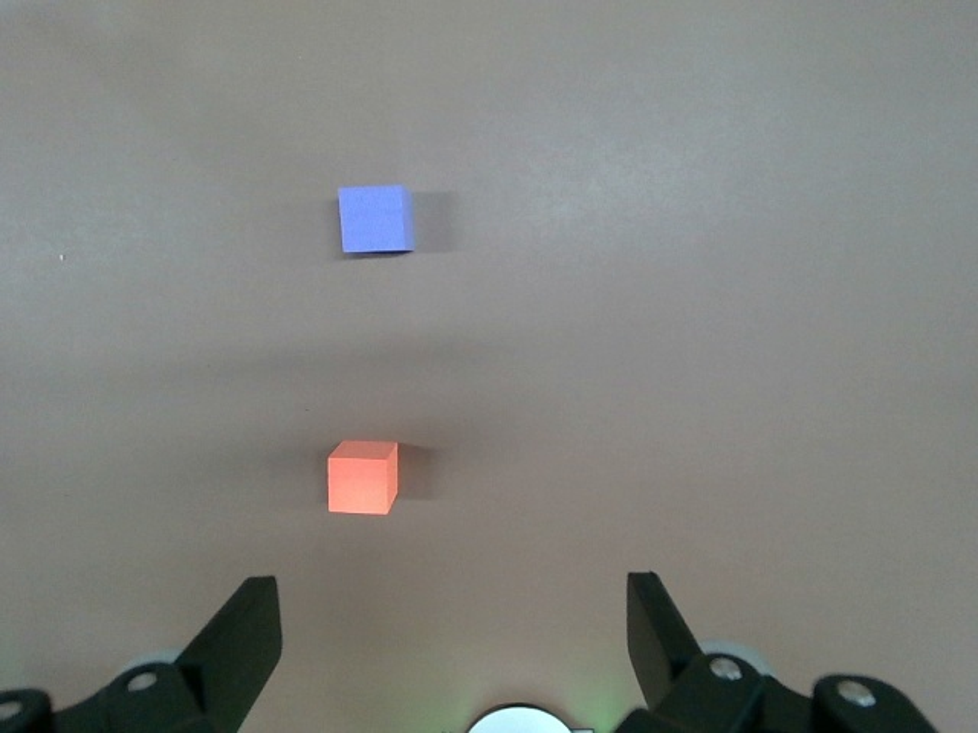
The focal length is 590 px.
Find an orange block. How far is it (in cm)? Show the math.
Pixel: (362, 477)
Edge pixels: (327, 477), (401, 477)
Size in pixels = 401 − 327 = 74 px
Physical size ≈ 7.8 cm
Distance = focal length × physical size ÷ size in pixels = 590 × 7.8 ÷ 74 = 62.2 cm
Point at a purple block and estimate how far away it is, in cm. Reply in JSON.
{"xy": [375, 220], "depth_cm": 55.2}
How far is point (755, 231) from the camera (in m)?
0.603
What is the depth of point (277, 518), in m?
0.688
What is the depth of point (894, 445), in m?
0.647
